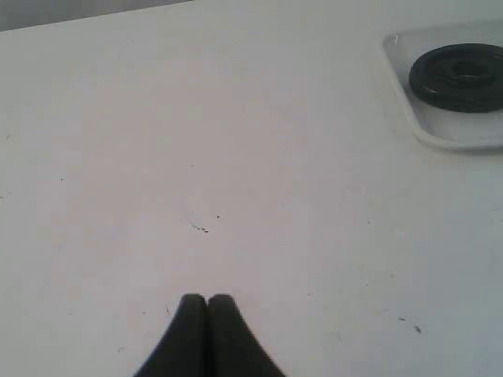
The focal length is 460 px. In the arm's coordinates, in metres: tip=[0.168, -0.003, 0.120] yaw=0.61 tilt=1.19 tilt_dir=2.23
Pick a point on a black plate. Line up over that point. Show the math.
Black plate: pixel (458, 78)
Going straight down, the gripper lands: below the picture
Error right in the picture ≈ 0.203 m
Error up in the picture ≈ 0.295 m
Picture right, in the arm's axes = (cos(yaw), sin(yaw)) = (cos(0.61), sin(0.61)) = (0.820, 0.573)
Picture up, in the arm's axes = (-sin(yaw), cos(yaw)) = (-0.573, 0.820)
Move = error right × picture right + error up × picture up = 0.203 × (0.820, 0.573) + 0.295 × (-0.573, 0.820) = (-0.003, 0.358) m
New position = tip + move = (0.168, -0.003) + (-0.003, 0.358) = (0.165, 0.355) m
Length of the move = √((-0.003)² + 0.358²) = 0.358 m
Lined up before moving (within 0.02 m)? 0.358 ≥ 0.02, so no
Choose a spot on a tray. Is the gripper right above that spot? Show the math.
Tray: pixel (442, 138)
Going straight down, the gripper lands: below the picture
Error right in the picture ≈ 0.171 m
Error up in the picture ≈ 0.234 m
Picture right, in the arm's axes = (cos(yaw), sin(yaw)) = (cos(0.61), sin(0.61)) = (0.820, 0.573)
Picture up, in the arm's axes = (-sin(yaw), cos(yaw)) = (-0.573, 0.820)
Move = error right × picture right + error up × picture up = 0.171 × (0.820, 0.573) + 0.234 × (-0.573, 0.820) = (0.006, 0.290) m
New position = tip + move = (0.168, -0.003) + (0.006, 0.290) = (0.174, 0.287) m
Length of the move = √(0.006² + 0.290²) = 0.290 m
Lined up (within 0.02 m)? 0.290 ≥ 0.02, so no
